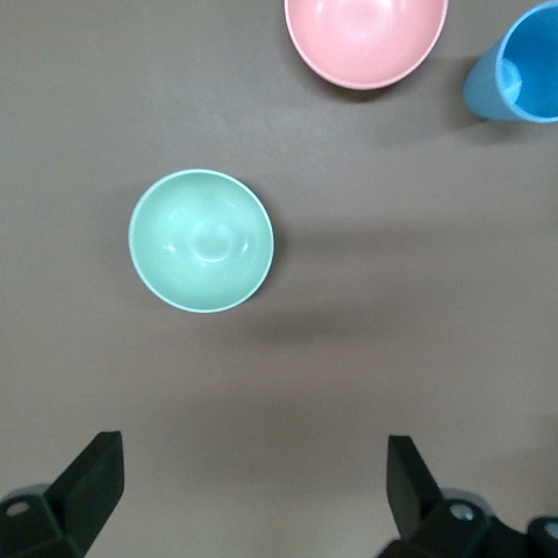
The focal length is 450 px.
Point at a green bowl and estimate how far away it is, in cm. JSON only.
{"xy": [199, 229], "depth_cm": 45.8}
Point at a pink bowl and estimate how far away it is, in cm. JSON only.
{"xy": [362, 43], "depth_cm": 41.6}
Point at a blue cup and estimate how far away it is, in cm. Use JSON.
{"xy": [548, 66], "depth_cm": 39.0}
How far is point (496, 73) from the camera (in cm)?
34.5
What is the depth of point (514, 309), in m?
0.489
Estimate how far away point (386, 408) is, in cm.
51.7
